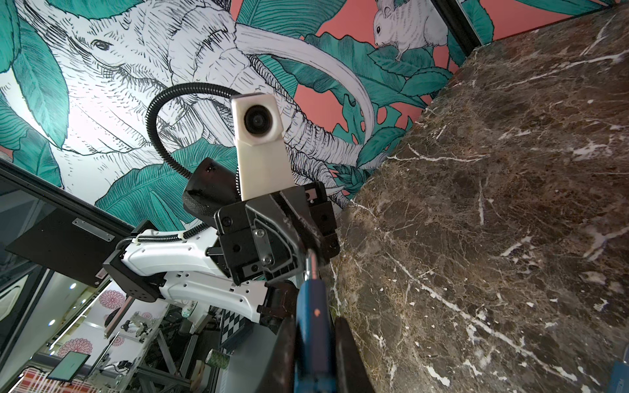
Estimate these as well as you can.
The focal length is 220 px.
how far between the silver shackle near column 310, row 265 and the spot at column 62, row 209
(Unit: cm) Use a full sentence. Answer: As the crow flies, the silver shackle near column 310, row 265 to the spot at column 62, row 209 is 84.8 cm.
how far between the spot at column 249, row 244 and the spot at column 148, row 232
(Unit: cm) Use a full sentence. Answer: As the crow flies, the spot at column 249, row 244 to the spot at column 148, row 232 is 30.5 cm.
how far between the spot at column 177, row 244 and the spot at column 403, row 115
(Unit: cm) Use a full sentence. Answer: As the crow flies, the spot at column 177, row 244 to the spot at column 403, row 115 is 67.2 cm.
how far between the spot at column 213, row 283 and the spot at column 234, row 334
(Unit: cm) Use a full sentence. Answer: As the crow flies, the spot at column 213, row 283 to the spot at column 234, row 334 is 39.9 cm.
